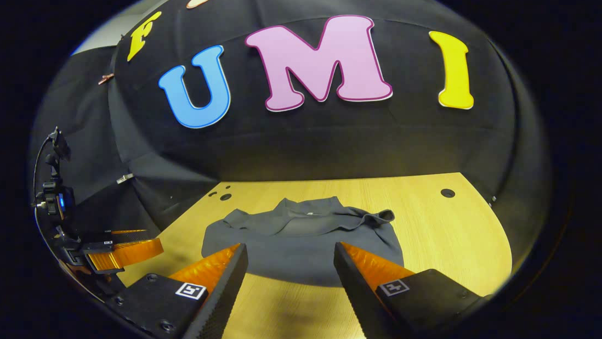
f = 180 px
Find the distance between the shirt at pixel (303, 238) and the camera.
Around 41.4 cm.
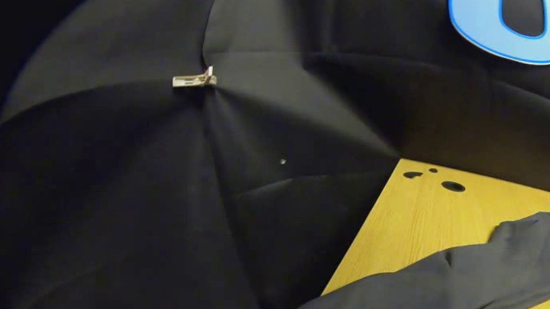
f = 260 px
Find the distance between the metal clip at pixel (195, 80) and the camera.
Around 46.8 cm.
